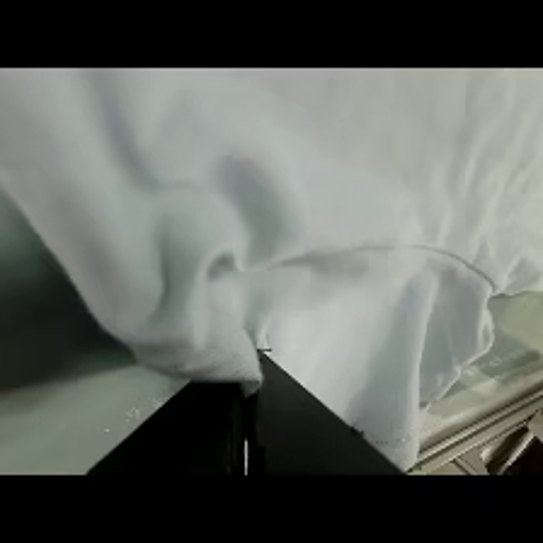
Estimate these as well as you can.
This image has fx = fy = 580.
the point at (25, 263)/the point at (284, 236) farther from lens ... The point at (284, 236)
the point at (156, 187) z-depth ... 12.4 cm
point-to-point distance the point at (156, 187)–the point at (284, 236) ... 4.2 cm
